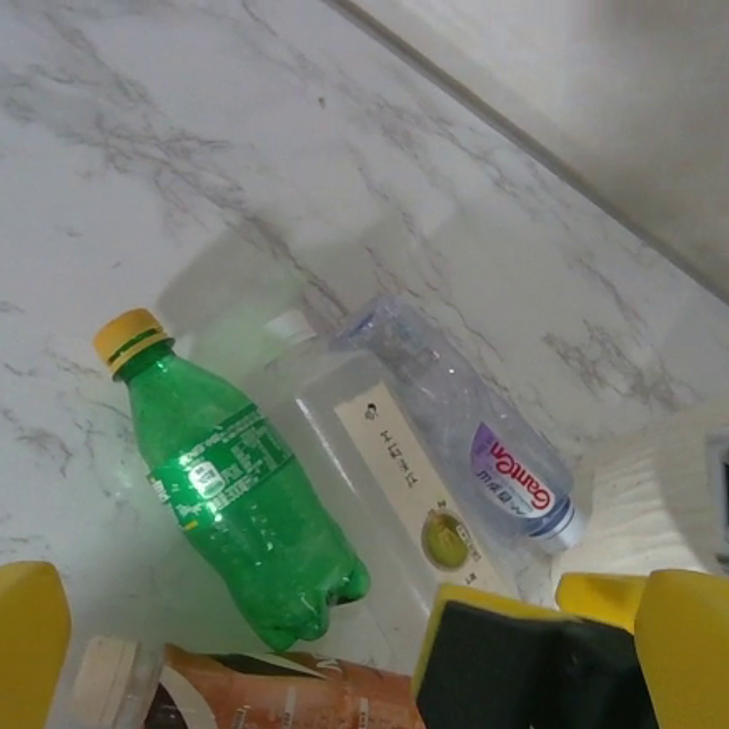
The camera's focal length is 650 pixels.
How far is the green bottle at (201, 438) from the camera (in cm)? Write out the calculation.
Real size ≈ 16.0 cm
Opposite edges: (119, 318), (327, 623)
Size in the image = √((327 - 119)² + (623 - 318)²) = 369 px
Depth = focal length · real size / size in the image = 650 · 16.0 / 369 = 28.2 cm
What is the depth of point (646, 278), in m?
0.577
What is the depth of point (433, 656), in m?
0.198
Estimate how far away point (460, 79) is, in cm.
53.5
